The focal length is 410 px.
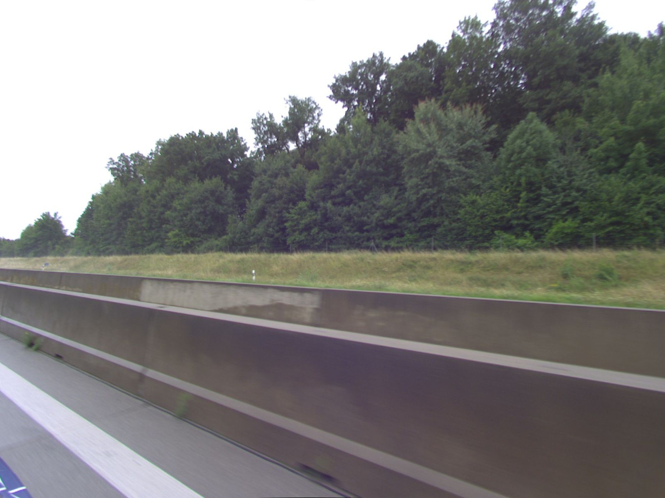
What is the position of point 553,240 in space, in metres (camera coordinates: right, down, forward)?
(17.05, -0.60, 32.91)

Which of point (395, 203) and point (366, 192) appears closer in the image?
point (395, 203)

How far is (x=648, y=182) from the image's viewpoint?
102 feet

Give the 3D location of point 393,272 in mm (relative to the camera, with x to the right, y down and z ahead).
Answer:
(4409, 1645, 30636)

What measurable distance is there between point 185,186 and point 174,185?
6.62 ft

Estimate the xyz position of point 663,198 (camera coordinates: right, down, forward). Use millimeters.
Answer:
(22685, -3370, 29629)

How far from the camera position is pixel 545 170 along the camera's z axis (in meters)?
35.0

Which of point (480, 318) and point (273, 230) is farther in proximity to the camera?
point (273, 230)

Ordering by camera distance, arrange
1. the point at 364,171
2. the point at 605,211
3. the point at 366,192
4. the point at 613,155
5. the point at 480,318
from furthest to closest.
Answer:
the point at 366,192, the point at 364,171, the point at 613,155, the point at 605,211, the point at 480,318

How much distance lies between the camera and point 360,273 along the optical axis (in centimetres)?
3243

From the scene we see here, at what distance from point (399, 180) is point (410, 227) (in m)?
8.25

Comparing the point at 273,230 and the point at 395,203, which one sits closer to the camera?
the point at 395,203

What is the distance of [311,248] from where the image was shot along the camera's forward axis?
159 ft

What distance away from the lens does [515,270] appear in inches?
1012

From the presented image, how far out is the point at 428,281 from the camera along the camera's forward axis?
90.5 ft

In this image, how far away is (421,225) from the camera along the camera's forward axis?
40892 mm

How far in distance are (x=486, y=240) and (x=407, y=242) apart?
753cm

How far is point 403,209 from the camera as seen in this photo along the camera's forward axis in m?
41.5

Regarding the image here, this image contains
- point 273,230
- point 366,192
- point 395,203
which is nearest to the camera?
point 395,203

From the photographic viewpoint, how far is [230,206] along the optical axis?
69.2 meters

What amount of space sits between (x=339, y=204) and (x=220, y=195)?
90.2 ft

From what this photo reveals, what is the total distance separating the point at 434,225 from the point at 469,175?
589 centimetres

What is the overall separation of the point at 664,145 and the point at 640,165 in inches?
101
